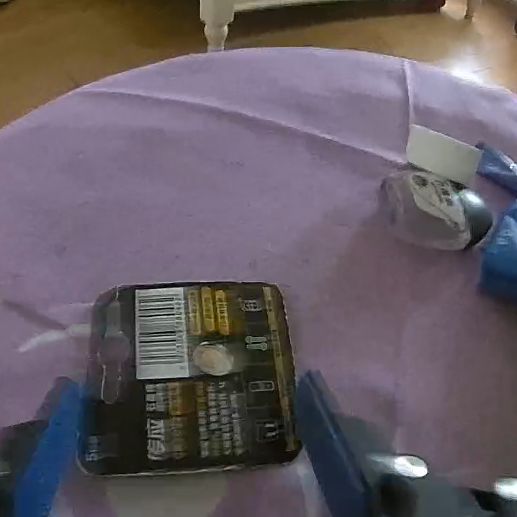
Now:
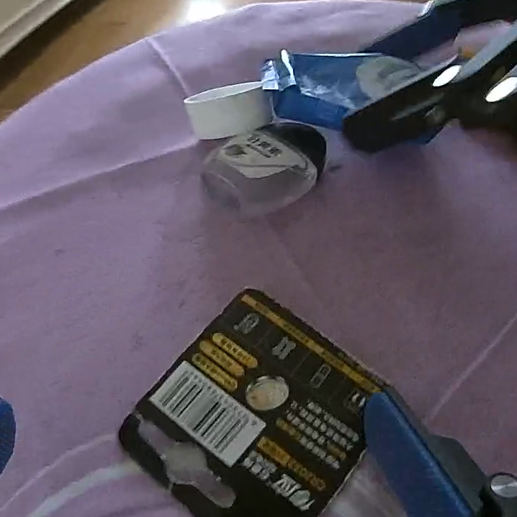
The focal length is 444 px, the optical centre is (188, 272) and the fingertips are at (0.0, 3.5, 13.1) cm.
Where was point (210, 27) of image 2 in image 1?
[459, 85]
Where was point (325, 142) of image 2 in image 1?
[491, 226]
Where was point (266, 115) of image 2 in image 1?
[467, 177]
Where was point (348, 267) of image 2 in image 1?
[441, 327]
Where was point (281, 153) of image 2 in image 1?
[452, 207]
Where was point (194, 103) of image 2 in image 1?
[420, 132]
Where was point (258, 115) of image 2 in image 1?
[463, 173]
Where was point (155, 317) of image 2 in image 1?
[278, 261]
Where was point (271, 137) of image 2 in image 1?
[453, 190]
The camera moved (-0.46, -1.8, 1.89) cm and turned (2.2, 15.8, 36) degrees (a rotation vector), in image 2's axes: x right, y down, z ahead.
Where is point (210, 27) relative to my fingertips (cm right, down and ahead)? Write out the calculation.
In image 1: (459, 85)
Lens distortion: too large to triangulate
Depth: about 22.3 cm
Right of the camera: about 1.2 cm
Down from the camera: about -13.8 cm
From the fingertips = (right, down, depth) - fingertips = (1.2, -13.8, 22.3) - (0.0, 3.5, 13.1) = (1.2, -17.3, 9.2) cm
Would the fingertips close on that exact spot? no
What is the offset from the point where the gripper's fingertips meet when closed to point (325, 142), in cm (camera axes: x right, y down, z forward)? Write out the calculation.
In image 1: (491, 226)
Lens distortion: too large to triangulate
Depth: about 15.2 cm
Right of the camera: about 5.0 cm
Down from the camera: about -4.8 cm
From the fingertips = (right, down, depth) - fingertips = (5.0, -4.8, 15.2) - (0.0, 3.5, 13.1) = (5.0, -8.3, 2.1) cm
Would the fingertips close on that exact spot? no
